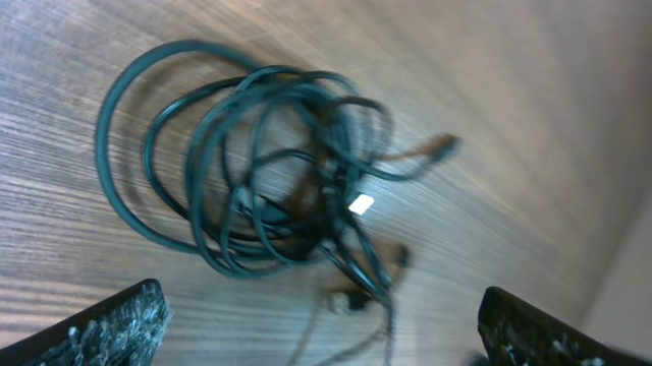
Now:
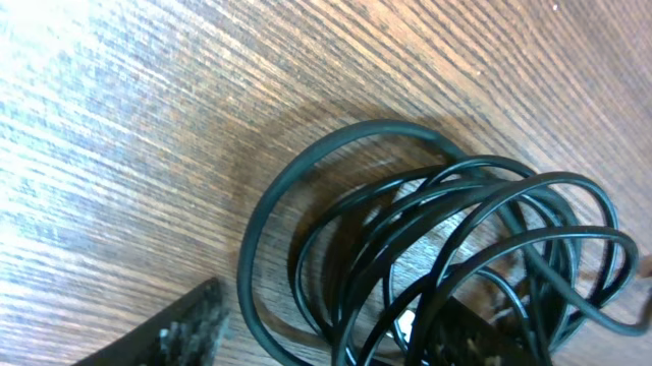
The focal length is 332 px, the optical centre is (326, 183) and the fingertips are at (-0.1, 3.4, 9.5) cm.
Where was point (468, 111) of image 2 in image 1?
[258, 34]
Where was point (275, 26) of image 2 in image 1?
out of view
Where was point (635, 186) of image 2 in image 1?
[403, 89]
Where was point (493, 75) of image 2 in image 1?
[272, 7]
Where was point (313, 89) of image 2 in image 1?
[123, 19]
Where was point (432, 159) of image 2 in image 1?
[237, 71]
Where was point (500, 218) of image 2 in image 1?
[301, 114]
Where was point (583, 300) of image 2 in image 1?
[357, 160]
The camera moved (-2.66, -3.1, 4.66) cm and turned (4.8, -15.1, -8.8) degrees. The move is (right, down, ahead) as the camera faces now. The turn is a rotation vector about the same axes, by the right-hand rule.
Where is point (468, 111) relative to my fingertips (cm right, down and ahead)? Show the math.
Match in image 1: (258, 34)
Lens distortion: small
With the camera's turn undone = (258, 34) rotated by (-4.8, 15.1, 8.8) degrees = (367, 66)
Parallax in x = 367 - 468 = -101 px
Pixels from centre = 367 - 326 = 41 px
Depth = (focal length * move right - pixels from centre * move ahead) / parallax = (332 * (-2.66) - 41 * 4.66) / (-101) = (-883.12 - 191.06) / (-101) = -1074.18 / (-101) = 10.6 cm
Right of the camera = (x - centre x) * depth / focal length = (468 - 326) * 10.6 / 332 = 4.5 cm
Down from the camera = (y - centre y) * depth / focal length = (111 - 183) * 10.6 / 332 = -2.3 cm
Offset = (right, down, depth) - fingertips = (4.5, -2.3, 10.6) - (-0.1, 3.4, 9.5) = (4.6, -5.7, 1.1) cm
Between the fingers? no
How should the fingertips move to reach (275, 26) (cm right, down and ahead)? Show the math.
Match in image 1: out of view, so can't triangulate
Estimated depth: about 8.2 cm
Right of the camera = (x - centre x) * depth / focal length = (275 - 326) * 8.2 / 332 = -1.3 cm
Down from the camera = (y - centre y) * depth / focal length = (26 - 183) * 8.2 / 332 = -3.9 cm
Offset = (right, down, depth) - fingertips = (-1.3, -3.9, 8.2) - (-0.1, 3.4, 9.5) = (-1.2, -7.3, -1.3) cm
Between the fingers? no
